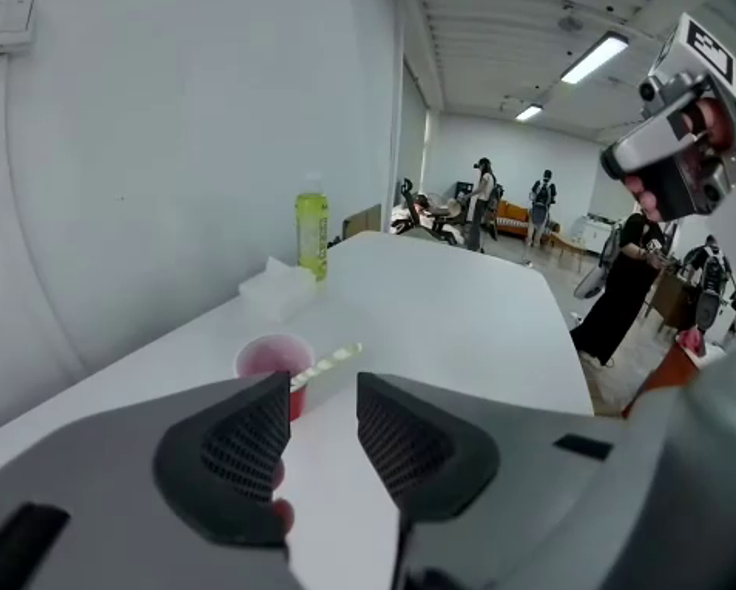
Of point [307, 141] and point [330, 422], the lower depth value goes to point [330, 422].
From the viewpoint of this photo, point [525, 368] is 13 inches away.
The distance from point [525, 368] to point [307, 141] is 31 inches.
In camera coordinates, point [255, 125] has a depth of 16 inches.
